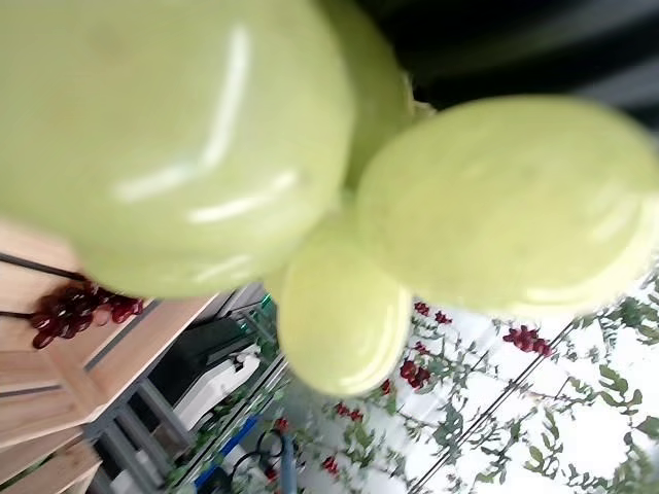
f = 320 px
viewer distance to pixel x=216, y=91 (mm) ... 47
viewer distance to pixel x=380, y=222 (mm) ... 64
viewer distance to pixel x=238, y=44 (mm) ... 46
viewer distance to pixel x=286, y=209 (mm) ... 59
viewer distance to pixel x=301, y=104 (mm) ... 54
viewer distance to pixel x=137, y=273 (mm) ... 63
